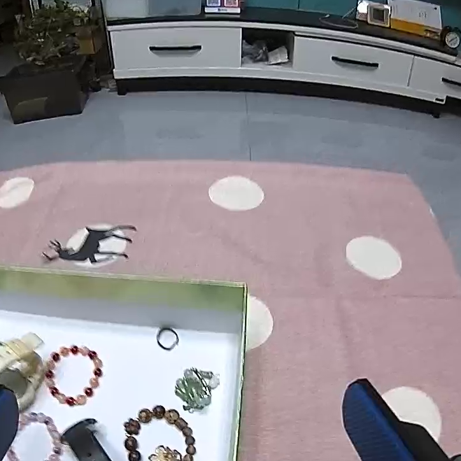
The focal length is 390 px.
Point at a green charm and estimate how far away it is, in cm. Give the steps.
Pixel: (197, 384)
Endpoints: (184, 410), (203, 370)
Apparent span = √((203 − 184)² + (410 − 370)²) = 44 px
Physical span ≈ 3.9 cm
Depth = focal length × physical span ÷ apparent span = 390 × 3.9 ÷ 44 = 34.6 cm
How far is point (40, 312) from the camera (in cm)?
38.2
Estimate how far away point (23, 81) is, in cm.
154.1
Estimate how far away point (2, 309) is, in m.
0.391
